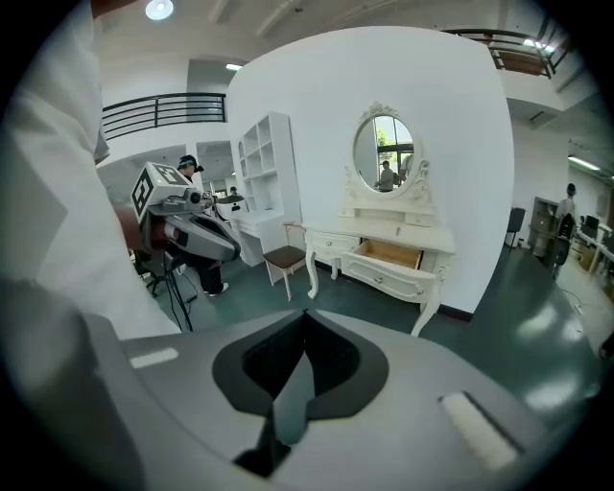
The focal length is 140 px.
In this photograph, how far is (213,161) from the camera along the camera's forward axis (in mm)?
3363

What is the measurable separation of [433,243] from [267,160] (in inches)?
69.77

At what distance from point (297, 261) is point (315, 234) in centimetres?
42.4

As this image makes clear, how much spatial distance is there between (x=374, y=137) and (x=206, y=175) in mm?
4364

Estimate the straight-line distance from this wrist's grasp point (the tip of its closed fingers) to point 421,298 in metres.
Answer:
0.598

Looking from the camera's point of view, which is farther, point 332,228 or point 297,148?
point 297,148

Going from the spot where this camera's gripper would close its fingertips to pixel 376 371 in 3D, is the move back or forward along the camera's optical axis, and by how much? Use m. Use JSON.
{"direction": "back", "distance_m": 0.066}

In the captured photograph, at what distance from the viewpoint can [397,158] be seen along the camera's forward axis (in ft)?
2.869

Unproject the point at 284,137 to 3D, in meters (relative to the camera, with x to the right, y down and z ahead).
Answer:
(-0.265, -1.182, 1.407)

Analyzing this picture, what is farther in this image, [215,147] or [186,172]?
[215,147]

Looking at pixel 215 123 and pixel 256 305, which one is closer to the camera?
pixel 256 305

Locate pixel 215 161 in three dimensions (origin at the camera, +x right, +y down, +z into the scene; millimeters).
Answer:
(-2631, -2312, 3391)

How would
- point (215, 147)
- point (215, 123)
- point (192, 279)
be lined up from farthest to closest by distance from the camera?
1. point (215, 147)
2. point (215, 123)
3. point (192, 279)

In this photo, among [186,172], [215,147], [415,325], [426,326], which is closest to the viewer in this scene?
[415,325]

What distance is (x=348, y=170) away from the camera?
1128 millimetres

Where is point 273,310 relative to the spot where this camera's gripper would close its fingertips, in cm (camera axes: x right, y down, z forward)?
(-33.3, 61.8, 123.9)

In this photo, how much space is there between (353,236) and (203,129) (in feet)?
11.814

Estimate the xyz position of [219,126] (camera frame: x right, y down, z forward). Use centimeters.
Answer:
(-192.9, -254.0, 234.5)

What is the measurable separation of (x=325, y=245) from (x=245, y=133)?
1.895 metres

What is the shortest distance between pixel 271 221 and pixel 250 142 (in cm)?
124.1

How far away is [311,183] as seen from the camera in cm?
153.4

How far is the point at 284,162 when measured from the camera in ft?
4.903

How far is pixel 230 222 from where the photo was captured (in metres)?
2.168

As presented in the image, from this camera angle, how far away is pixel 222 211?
90.26 inches

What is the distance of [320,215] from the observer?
1.596 metres

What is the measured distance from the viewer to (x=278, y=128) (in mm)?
1330

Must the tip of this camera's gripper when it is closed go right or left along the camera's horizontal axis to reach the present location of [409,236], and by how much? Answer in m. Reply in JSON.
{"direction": "right", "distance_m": 0.550}
